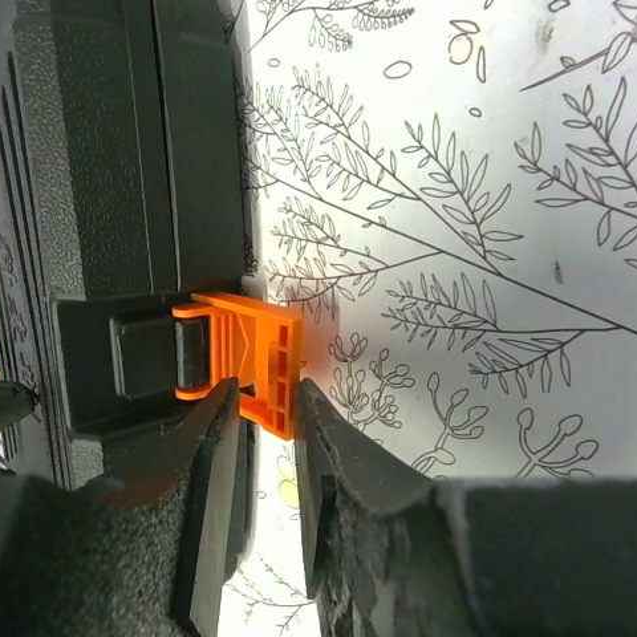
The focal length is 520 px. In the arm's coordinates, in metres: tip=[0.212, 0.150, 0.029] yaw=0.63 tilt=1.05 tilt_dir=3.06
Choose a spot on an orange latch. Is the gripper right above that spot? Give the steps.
Orange latch: at (255, 335)
Spot straight below the gripper: (266, 388)
Error right in the picture: about -0.009 m
Error up in the picture: about 0.013 m
Picture right, in the arm's axes = (cos(yaw), sin(yaw)) = (cos(0.63), sin(0.63)) = (0.808, 0.589)
Picture up, in the arm's axes = (-sin(yaw), cos(yaw)) = (-0.589, 0.808)
Move = error right * picture right + error up * picture up = -0.009 * (0.808, 0.589) + 0.013 * (-0.589, 0.808) = (-0.015, 0.005) m
New position = tip + move = (0.212, 0.150) + (-0.015, 0.005) = (0.197, 0.155) m
Length of the move = sqrt((-0.015)^2 + 0.005^2) = 0.016 m
Lined up (within 0.02 m)? 0.016 < 0.02, so yes
